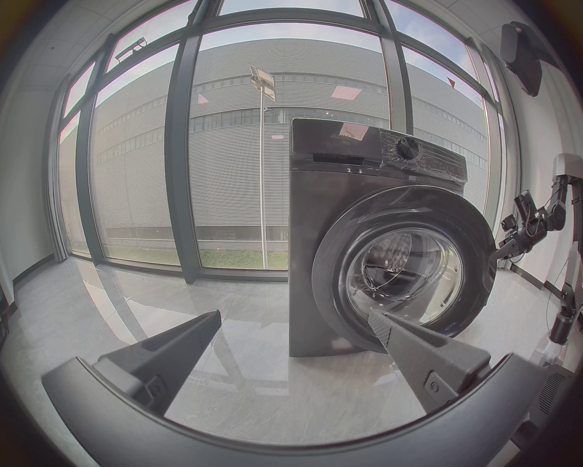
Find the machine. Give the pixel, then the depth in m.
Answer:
[327,212], 0.369 m

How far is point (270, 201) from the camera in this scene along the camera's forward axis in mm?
1016

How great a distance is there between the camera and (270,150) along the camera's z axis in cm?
91.6

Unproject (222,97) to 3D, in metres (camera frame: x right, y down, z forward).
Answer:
(-0.453, -0.899, 0.791)

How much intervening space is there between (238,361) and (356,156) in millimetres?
831

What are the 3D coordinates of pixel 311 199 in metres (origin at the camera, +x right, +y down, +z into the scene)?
(0.049, -0.077, 0.358)

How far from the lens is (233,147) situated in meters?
0.906

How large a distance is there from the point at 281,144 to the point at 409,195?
2.642 feet

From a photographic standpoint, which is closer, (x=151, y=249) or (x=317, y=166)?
(x=317, y=166)

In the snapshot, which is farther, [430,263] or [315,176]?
[430,263]

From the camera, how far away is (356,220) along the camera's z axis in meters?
0.357

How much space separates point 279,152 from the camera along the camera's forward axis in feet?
3.019

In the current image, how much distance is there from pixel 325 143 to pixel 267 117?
784mm

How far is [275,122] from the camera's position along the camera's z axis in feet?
2.815

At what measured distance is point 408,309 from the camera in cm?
48.2

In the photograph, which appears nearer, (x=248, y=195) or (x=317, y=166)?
(x=317, y=166)

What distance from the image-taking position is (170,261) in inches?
44.65

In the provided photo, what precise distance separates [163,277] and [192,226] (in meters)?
0.536
